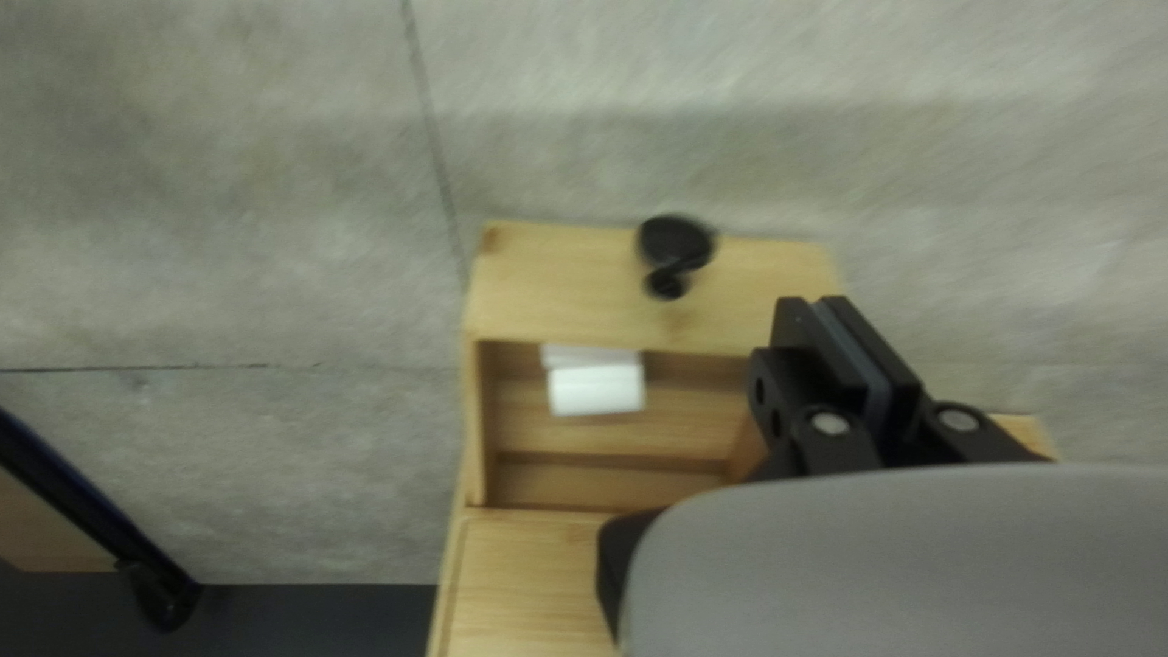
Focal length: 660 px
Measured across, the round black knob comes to 27 mm.
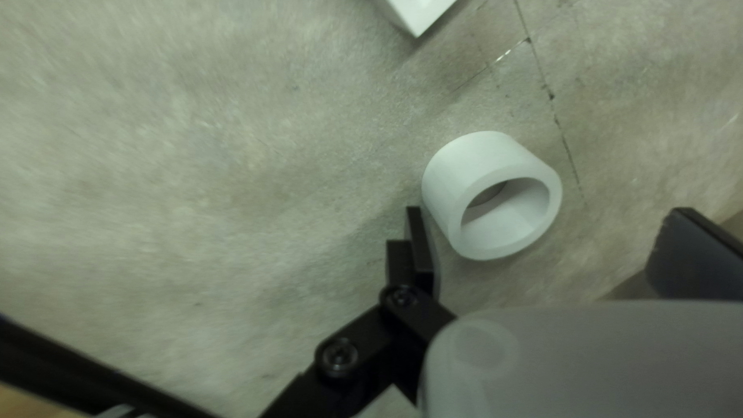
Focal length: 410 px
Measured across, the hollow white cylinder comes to 62 mm.
